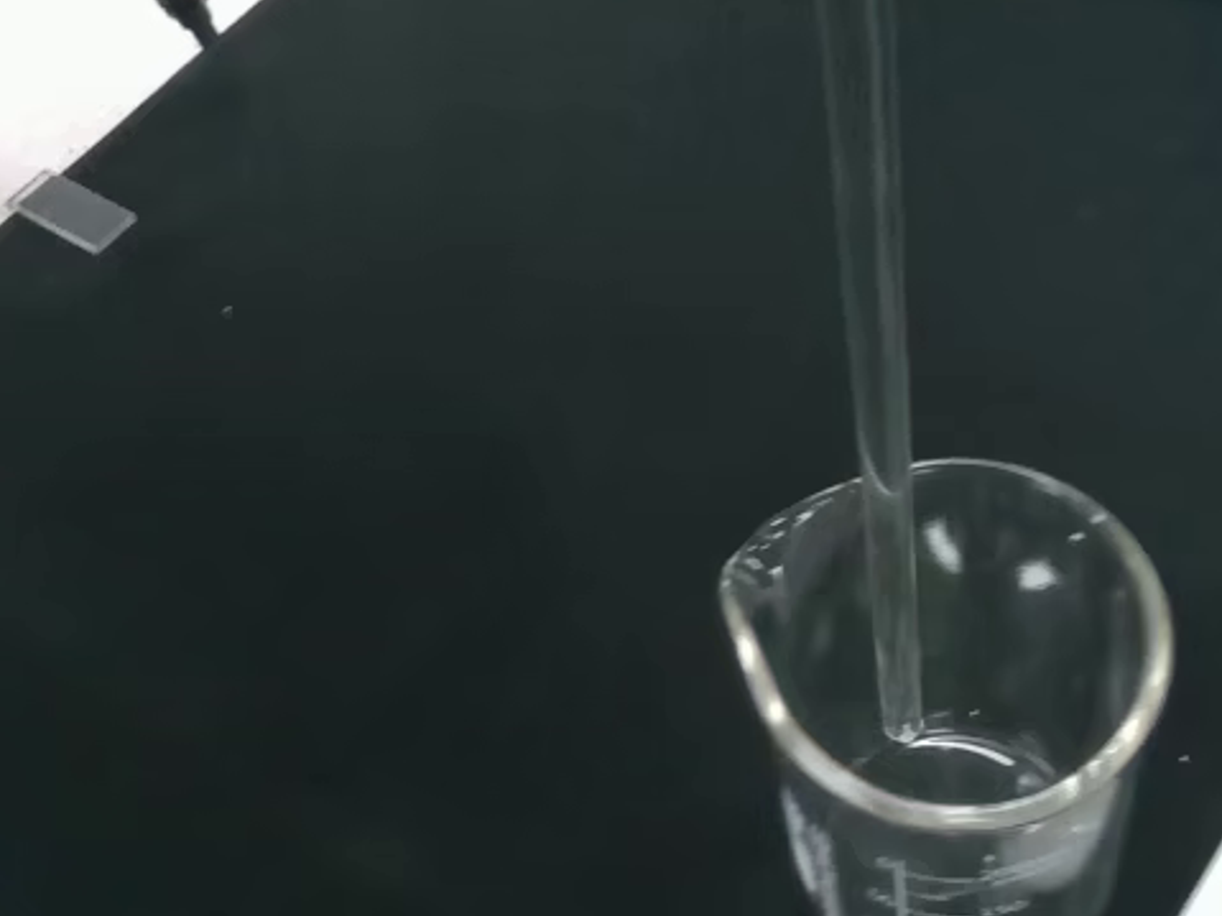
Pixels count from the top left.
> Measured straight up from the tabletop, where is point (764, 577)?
~9.0 cm
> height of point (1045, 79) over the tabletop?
~0.0 cm
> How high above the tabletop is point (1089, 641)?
~7.9 cm
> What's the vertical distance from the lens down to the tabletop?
~31.9 cm
